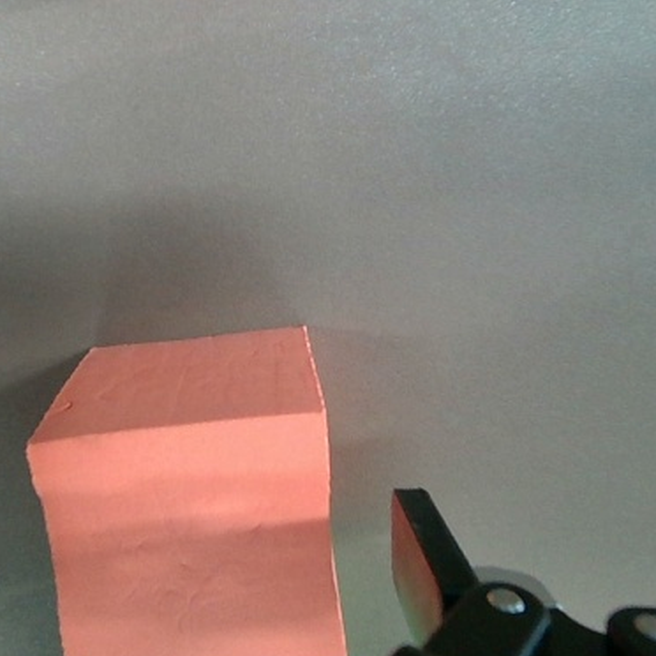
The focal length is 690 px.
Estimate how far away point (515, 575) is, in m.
0.20
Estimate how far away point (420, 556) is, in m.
0.12
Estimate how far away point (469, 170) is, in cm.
18.1
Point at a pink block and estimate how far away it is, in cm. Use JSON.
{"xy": [180, 462], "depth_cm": 13.0}
